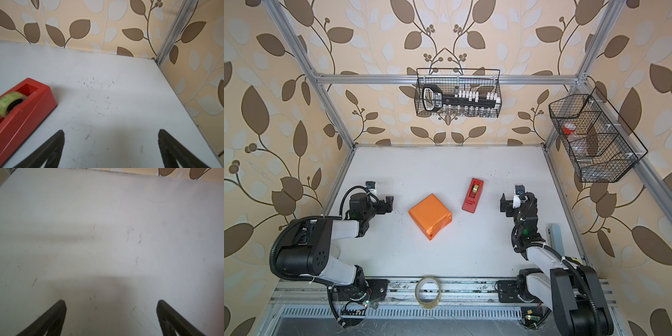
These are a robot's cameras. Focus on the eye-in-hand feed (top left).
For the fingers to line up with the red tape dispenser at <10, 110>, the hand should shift 16.8 centimetres left.
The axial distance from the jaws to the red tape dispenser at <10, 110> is 6.1 centimetres.
